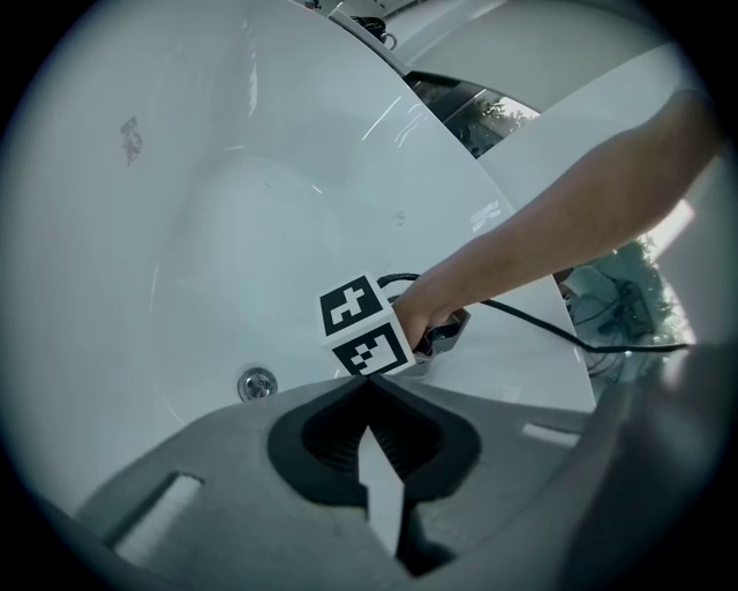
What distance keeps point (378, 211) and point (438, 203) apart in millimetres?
155

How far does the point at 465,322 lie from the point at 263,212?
50.8 centimetres

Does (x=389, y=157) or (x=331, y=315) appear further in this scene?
(x=389, y=157)

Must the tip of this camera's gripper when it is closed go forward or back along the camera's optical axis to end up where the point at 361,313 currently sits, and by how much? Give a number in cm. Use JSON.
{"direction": "forward", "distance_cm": 2.9}

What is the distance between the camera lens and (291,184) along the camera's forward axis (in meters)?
0.493

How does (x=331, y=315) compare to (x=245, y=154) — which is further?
(x=245, y=154)

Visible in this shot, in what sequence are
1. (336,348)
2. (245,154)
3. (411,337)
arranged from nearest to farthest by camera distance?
1. (336,348)
2. (411,337)
3. (245,154)

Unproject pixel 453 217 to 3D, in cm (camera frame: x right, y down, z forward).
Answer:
(16.8, -14.8, 30.9)

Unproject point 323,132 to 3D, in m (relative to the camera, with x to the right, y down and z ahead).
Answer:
(-0.159, -0.565, 0.475)

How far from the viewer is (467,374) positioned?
269mm

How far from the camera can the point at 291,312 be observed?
0.349 metres

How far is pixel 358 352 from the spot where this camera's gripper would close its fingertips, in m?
0.031

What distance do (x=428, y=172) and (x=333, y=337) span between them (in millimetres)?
428

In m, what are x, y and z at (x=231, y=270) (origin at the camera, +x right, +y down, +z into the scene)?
(-0.276, -0.044, 0.297)

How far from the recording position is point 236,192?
36.6 cm

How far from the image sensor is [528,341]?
0.718ft

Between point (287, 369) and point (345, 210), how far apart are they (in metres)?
0.452

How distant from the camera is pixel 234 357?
0.805ft

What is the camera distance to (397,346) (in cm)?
14.1

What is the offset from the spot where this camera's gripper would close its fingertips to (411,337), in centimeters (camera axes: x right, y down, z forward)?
(3.6, -0.7, 6.5)

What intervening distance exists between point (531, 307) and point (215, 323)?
1.708 feet

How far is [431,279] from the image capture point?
16.3 centimetres

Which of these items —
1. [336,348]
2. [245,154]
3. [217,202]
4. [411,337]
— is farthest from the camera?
[245,154]

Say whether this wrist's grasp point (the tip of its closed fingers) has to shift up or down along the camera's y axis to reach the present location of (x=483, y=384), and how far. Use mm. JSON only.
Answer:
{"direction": "down", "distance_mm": 108}

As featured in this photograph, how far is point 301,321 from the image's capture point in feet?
1.163

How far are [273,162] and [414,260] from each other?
576 millimetres

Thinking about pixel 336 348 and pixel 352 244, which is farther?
pixel 352 244
